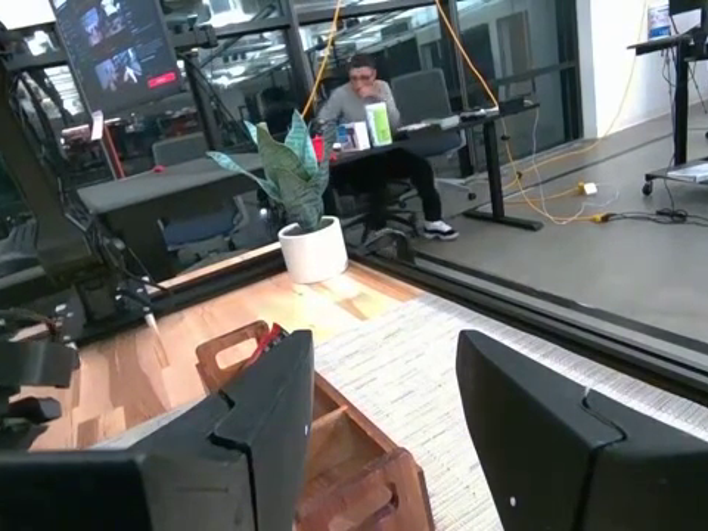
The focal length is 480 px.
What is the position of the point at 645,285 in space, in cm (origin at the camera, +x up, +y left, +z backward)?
(-9.0, -131.0, -216.1)

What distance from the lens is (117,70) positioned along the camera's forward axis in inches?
44.69

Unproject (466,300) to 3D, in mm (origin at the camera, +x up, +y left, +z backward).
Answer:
(-38, -125, -533)

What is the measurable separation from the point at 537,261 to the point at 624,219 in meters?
0.753

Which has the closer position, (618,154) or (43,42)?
(43,42)

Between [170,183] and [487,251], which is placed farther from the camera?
[487,251]

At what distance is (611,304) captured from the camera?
2.077 m

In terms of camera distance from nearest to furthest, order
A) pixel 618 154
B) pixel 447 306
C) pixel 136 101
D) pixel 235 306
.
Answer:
pixel 447 306 < pixel 235 306 < pixel 136 101 < pixel 618 154

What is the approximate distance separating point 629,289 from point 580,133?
2962 millimetres

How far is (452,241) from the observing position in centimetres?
324.1

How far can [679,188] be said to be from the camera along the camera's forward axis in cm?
321.3

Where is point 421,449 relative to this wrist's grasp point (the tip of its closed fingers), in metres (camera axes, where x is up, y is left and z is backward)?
(-0.114, -0.039, -0.237)

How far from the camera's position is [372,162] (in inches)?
117.34

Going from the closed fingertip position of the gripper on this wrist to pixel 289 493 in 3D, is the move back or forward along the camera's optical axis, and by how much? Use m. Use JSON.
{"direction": "back", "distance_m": 0.028}

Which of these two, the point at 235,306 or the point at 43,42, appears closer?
the point at 235,306

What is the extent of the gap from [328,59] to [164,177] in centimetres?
278.9

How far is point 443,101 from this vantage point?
295.0 centimetres

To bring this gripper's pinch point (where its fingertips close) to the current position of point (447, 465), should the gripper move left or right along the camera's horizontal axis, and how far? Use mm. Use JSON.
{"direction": "right", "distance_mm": 54}

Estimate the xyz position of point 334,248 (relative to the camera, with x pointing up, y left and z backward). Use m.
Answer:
(0.025, 0.030, -0.714)

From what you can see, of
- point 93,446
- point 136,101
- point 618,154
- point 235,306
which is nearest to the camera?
point 93,446

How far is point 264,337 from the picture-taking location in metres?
0.440

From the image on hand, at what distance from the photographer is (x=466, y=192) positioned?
392.6 cm

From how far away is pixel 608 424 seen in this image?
64mm

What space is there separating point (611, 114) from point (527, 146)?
852mm

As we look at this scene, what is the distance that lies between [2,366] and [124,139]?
3467 mm

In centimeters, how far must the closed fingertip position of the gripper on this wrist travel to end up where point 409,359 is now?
36.2

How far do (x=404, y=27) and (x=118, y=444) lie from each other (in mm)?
3959
